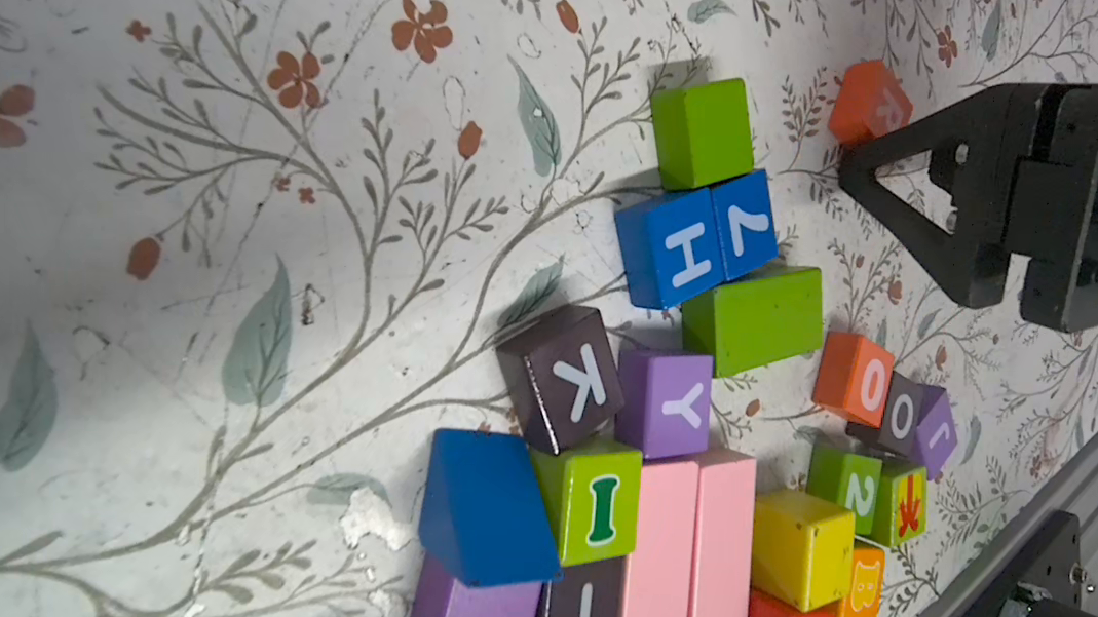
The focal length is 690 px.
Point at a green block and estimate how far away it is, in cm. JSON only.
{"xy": [753, 323], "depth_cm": 24.2}
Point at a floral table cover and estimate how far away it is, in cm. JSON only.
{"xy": [164, 11], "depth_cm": 14.9}
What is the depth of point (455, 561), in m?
0.171
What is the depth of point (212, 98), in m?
0.155
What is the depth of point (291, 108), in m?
0.165
